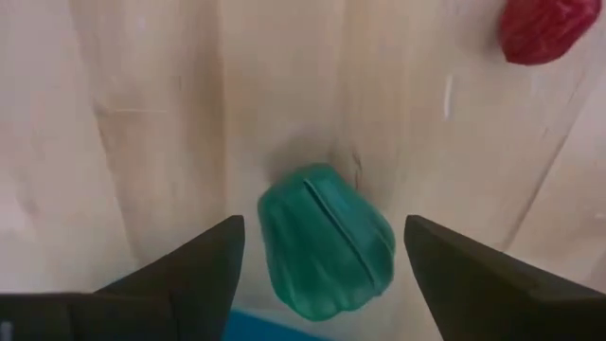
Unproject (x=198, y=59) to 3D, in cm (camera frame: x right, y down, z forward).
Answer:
(-3.6, -3.9, 10.7)

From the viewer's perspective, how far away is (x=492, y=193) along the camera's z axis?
13.2cm

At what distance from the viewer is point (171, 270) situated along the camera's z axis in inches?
2.57

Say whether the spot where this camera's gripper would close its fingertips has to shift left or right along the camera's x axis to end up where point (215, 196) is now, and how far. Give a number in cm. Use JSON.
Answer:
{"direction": "left", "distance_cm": 4.9}

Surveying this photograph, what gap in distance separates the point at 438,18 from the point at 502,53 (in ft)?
0.09

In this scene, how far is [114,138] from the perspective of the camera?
4.84 inches

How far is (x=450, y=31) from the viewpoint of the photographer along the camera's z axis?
0.331 feet

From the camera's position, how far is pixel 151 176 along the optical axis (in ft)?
0.43

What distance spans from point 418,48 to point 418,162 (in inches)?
1.74

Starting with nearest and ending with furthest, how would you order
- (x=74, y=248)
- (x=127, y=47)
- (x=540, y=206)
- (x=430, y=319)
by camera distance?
(x=127, y=47)
(x=540, y=206)
(x=74, y=248)
(x=430, y=319)

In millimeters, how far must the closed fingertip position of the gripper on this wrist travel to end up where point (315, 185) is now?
14

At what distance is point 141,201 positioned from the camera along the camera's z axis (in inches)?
5.49

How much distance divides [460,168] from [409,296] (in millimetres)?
87

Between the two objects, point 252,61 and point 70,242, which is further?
point 70,242

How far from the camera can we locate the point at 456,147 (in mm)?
121

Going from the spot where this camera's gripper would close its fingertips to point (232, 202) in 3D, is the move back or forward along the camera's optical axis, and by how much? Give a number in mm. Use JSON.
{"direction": "forward", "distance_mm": 30}

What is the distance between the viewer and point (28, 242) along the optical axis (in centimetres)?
15.5

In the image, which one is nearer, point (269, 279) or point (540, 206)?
point (540, 206)

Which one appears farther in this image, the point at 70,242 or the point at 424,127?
the point at 70,242

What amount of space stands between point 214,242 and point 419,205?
0.09 meters

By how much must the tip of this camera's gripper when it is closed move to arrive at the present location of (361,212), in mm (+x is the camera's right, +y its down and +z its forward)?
(12, -3, 3)

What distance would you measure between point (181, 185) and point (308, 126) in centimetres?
6.3

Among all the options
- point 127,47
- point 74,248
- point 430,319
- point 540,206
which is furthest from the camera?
point 430,319

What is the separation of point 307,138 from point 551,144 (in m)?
0.10

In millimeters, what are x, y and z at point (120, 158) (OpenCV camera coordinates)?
(-75, -5, 127)

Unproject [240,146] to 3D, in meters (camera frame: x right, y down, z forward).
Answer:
(-0.024, -0.010, 0.124)

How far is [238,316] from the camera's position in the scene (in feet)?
0.59
